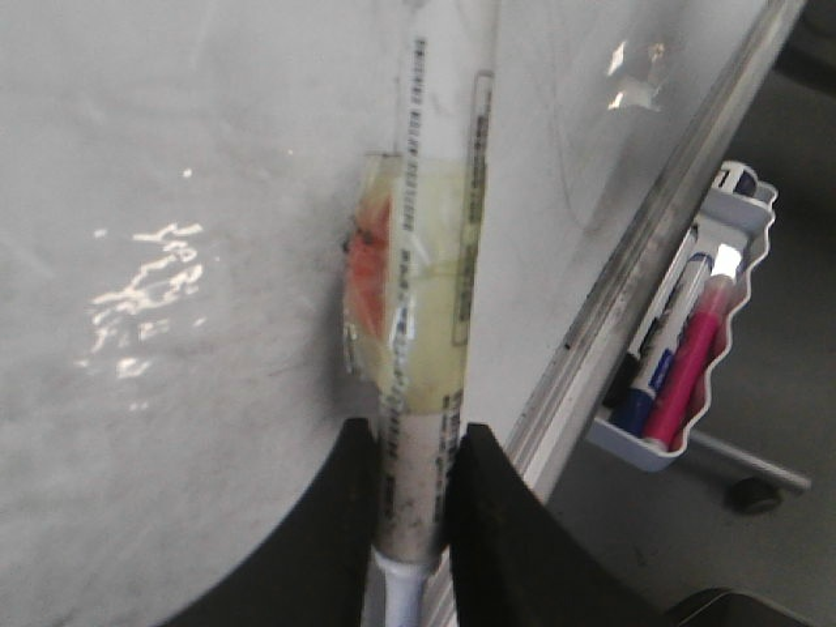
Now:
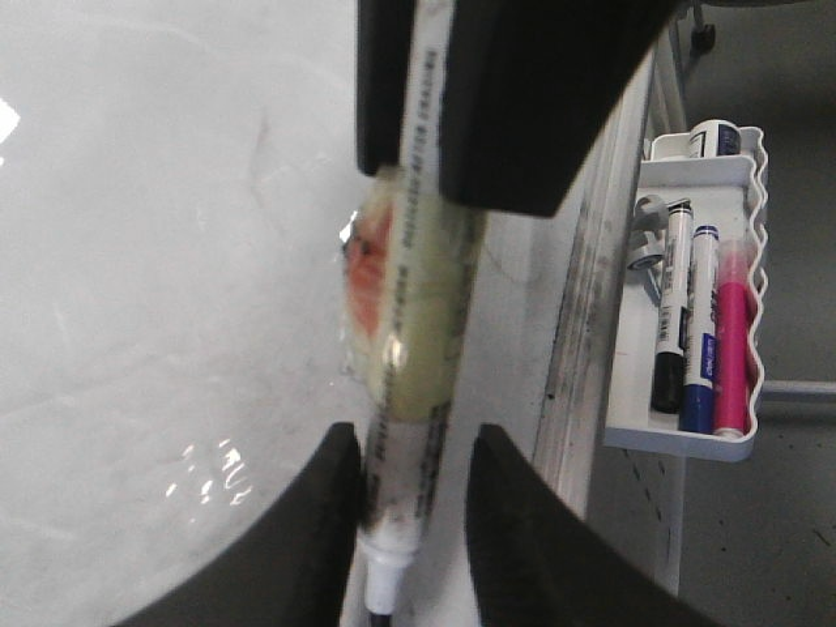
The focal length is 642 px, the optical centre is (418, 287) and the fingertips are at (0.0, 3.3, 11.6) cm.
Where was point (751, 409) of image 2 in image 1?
[685, 432]
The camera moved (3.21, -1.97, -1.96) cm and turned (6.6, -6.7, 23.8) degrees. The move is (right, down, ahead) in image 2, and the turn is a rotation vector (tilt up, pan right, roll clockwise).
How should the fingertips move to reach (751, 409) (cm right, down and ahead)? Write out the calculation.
Same point in image 1: (685, 432)
Lens distortion: small
Corrected for the turn = (685, 432) rotated by (-6.6, 6.7, -23.8) degrees = (840, 373)
Disparity in x = 840 - 751 = 89 px
Pixels from centre = 840 - 418 = 422 px
Depth = (focal length * move right - pixels from centre * move ahead) / disparity = (642 * 3.21 - 422 * (-1.96)) / 89 = (2060.82 - (-827.12)) / 89 = 2887.94 / 89 = 32.4 cm
Right of the camera ≈ 16.5 cm
Down from the camera ≈ 6.1 cm
From the fingertips = (right, down, depth) - fingertips = (16.5, 6.1, 32.4) - (0.0, 3.3, 11.6) = (16.5, 2.8, 20.8) cm
Between the fingers? no
